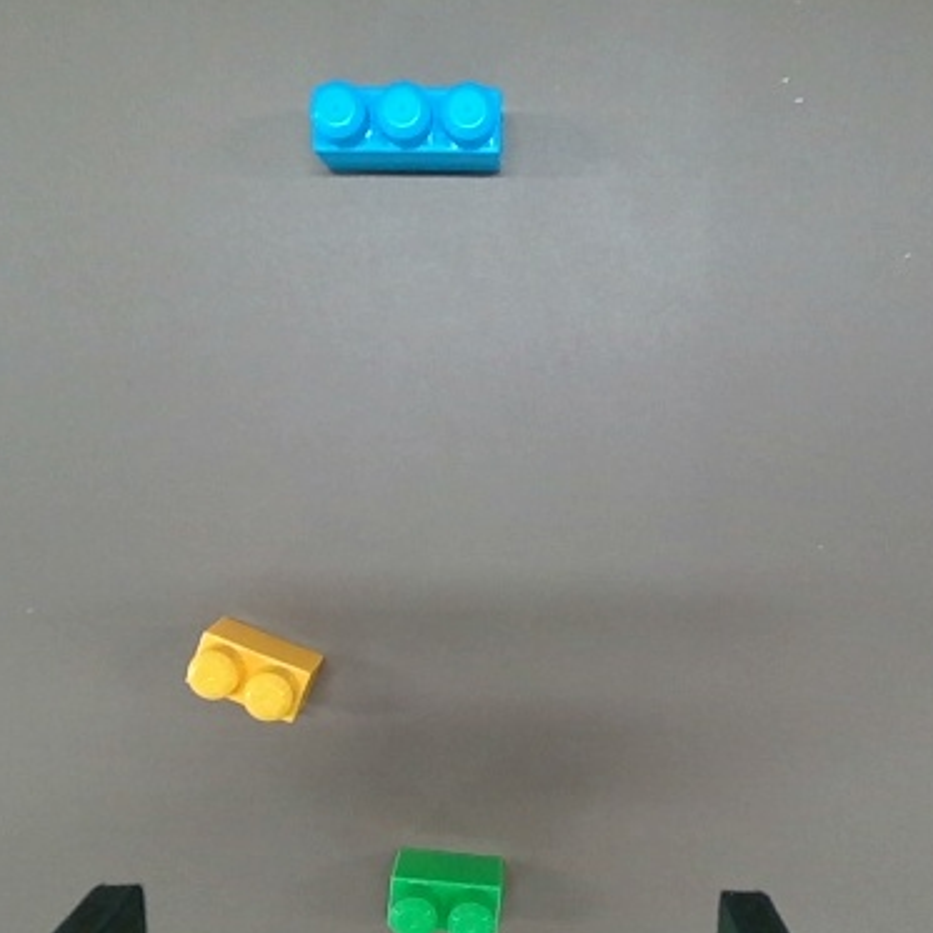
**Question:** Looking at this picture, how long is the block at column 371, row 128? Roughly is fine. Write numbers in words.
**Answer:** Nine centimetres.

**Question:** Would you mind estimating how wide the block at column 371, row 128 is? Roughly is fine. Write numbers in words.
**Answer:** Four centimetres.

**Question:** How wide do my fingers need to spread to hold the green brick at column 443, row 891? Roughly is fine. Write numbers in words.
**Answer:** Six centimetres.

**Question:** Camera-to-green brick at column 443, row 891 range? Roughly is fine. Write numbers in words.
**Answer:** Fifty-four centimetres.

